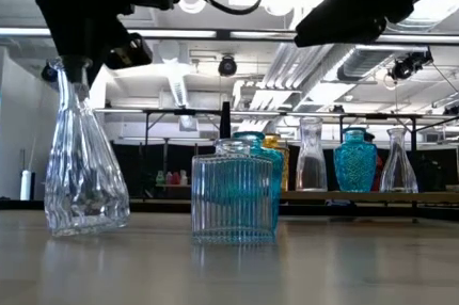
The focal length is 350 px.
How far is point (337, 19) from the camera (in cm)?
30.5
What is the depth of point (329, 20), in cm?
30.8
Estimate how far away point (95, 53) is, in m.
0.321
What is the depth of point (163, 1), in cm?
32.9
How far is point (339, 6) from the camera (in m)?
0.304
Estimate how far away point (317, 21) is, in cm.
31.2
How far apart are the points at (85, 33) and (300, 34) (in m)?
0.192
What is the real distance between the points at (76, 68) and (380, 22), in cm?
31.3
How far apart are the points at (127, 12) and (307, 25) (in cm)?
17.8
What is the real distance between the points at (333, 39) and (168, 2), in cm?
16.6
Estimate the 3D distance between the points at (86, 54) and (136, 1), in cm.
8.3
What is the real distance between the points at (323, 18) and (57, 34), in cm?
23.6
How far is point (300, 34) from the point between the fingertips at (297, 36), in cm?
1.6
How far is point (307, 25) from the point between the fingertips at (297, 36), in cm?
2.1
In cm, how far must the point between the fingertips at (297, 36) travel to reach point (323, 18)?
3.2
